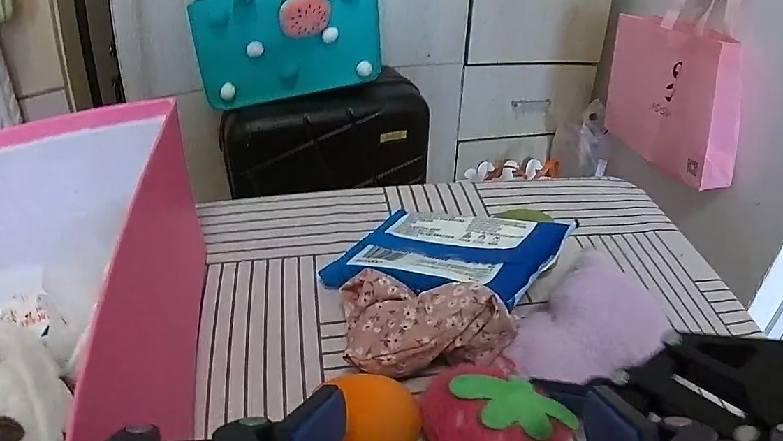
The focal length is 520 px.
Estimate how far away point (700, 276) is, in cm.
35.5
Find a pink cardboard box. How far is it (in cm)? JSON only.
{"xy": [44, 191], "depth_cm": 24.2}
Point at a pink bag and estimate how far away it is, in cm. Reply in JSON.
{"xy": [676, 74], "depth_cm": 81.4}
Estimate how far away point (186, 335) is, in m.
0.237
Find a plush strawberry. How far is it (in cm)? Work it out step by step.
Position in the image: (494, 434)
Edge pixels: (423, 423), (570, 436)
Apparent size = sqrt((570 - 423)**2 + (436 - 423)**2) = 148 px
True size ~ 6.2 cm
Depth = focal length * true size / apparent size = 520 * 6.2 / 148 = 21.8 cm
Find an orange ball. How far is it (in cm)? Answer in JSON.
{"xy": [381, 411], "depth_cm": 20.7}
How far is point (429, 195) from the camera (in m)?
0.390
